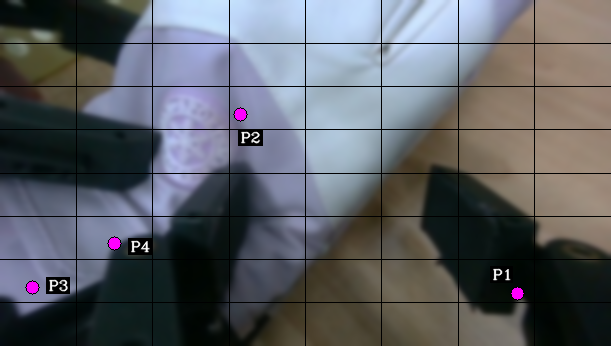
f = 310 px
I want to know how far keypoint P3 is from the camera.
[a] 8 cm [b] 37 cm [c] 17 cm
[a]

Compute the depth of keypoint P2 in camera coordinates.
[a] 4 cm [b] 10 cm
[b]

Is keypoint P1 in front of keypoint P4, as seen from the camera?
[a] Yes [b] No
[a]

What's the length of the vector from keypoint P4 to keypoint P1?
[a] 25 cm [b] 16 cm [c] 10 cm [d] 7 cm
[c]

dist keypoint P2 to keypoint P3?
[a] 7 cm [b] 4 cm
[a]

